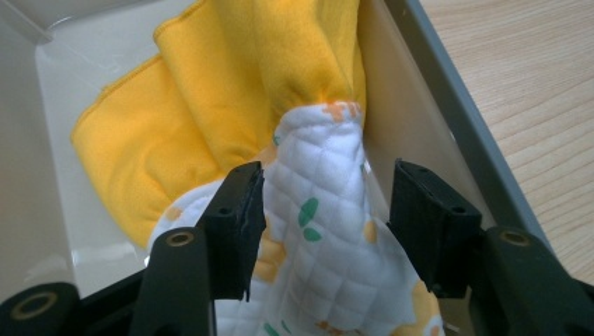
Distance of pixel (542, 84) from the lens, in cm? 20.2
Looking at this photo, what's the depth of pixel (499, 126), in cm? 19.3
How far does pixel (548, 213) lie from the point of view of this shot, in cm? 18.1
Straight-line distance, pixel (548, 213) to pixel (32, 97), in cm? 31.4
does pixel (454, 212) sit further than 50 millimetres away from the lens yes
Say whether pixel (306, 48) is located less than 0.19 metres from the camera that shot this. yes
